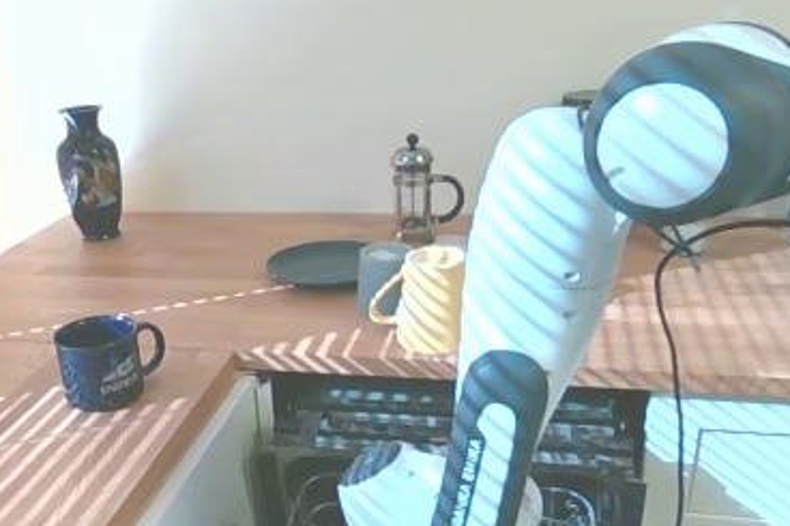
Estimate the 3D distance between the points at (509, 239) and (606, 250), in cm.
6.7
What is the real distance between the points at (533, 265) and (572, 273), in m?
0.028
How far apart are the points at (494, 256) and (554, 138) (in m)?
0.094
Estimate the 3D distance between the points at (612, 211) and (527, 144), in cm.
7.6
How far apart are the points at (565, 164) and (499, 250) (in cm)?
7.8
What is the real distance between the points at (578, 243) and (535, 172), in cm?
5.8
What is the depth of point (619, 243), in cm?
61.1
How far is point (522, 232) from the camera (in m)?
0.606
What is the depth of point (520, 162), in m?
0.601
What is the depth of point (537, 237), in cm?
60.1
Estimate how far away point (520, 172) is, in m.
0.601
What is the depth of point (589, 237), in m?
0.595
